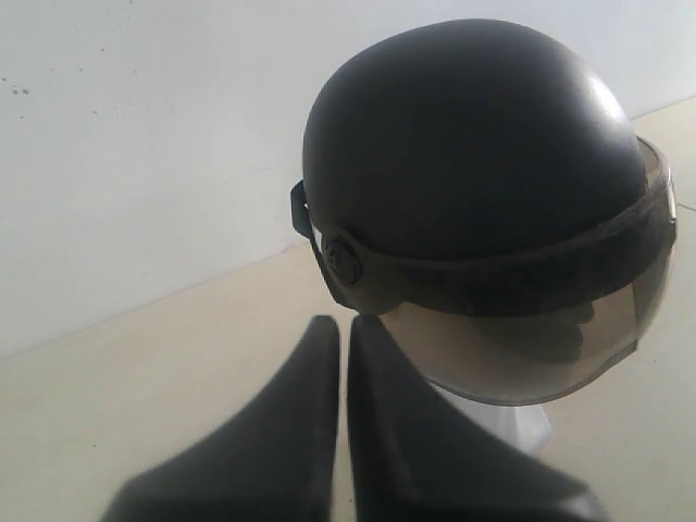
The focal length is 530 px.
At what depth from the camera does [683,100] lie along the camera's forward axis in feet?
4.242

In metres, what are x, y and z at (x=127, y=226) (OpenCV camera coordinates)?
(-0.303, -0.015, 0.753)

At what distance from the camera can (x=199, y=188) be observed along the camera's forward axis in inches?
30.81

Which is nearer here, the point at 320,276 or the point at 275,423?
the point at 275,423

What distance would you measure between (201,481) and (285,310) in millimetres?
733

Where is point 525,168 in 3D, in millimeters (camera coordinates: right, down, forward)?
(78, -30, 231)

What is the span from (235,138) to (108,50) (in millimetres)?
198

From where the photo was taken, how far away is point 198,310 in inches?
31.56

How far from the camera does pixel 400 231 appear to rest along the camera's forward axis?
0.800ft

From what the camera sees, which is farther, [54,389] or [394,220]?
[54,389]

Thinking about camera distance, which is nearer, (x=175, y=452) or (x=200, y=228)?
(x=175, y=452)

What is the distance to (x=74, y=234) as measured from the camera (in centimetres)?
71.8

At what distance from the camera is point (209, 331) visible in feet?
2.473

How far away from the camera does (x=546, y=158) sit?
0.231 m

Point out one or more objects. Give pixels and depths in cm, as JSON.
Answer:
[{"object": "helmet", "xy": [468, 152], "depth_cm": 23.7}]

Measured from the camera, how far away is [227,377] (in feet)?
2.192

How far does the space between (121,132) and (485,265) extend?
594 mm

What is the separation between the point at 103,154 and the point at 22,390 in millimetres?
316
